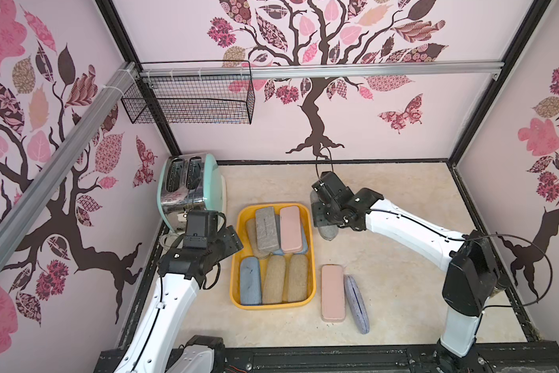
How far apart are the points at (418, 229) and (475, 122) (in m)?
0.789
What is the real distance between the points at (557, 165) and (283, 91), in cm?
85.6
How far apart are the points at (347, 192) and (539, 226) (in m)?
0.613
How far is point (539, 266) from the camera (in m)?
0.838
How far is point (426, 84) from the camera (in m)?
1.034
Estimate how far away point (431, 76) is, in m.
1.003
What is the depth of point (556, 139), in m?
0.777
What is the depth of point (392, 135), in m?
1.196
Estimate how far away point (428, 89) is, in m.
1.047
